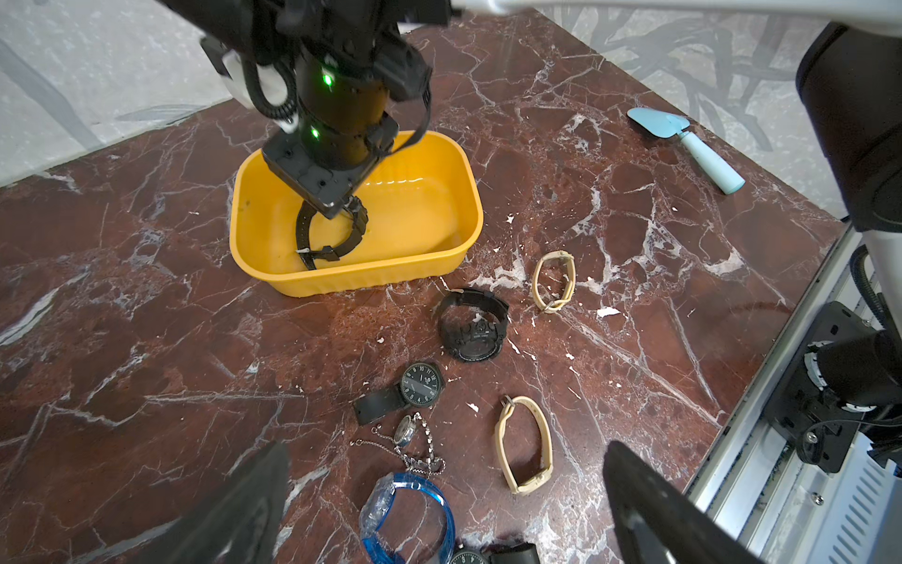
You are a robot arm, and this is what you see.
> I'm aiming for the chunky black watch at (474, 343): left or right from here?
right
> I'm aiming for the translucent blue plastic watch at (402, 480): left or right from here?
left
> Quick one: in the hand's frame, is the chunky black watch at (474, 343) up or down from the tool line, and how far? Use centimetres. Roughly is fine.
10 cm down
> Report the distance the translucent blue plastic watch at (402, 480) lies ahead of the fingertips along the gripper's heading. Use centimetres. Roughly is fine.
10 cm
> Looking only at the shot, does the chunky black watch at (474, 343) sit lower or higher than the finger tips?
higher
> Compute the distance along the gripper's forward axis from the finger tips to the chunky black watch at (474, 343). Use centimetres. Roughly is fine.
18 cm
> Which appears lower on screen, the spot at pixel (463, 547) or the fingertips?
the spot at pixel (463, 547)
